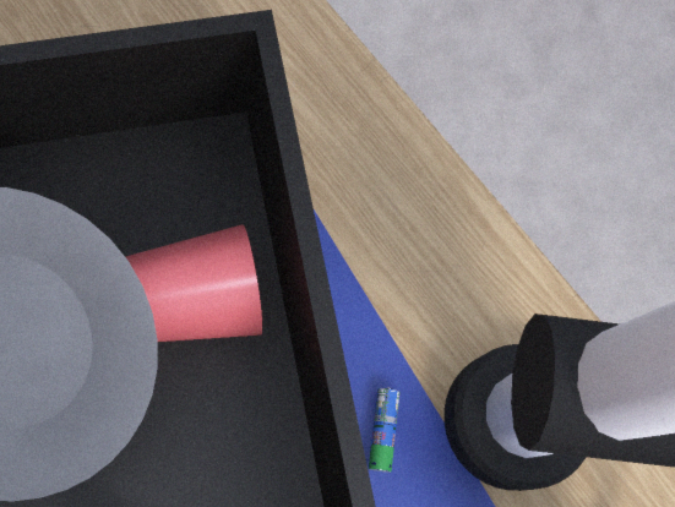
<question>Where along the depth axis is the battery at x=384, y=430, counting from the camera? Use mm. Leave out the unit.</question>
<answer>621</answer>
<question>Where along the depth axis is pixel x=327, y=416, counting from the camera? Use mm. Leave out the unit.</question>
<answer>536</answer>
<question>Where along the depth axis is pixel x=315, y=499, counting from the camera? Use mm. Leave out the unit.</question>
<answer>615</answer>
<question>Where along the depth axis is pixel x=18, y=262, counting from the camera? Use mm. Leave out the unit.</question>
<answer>560</answer>
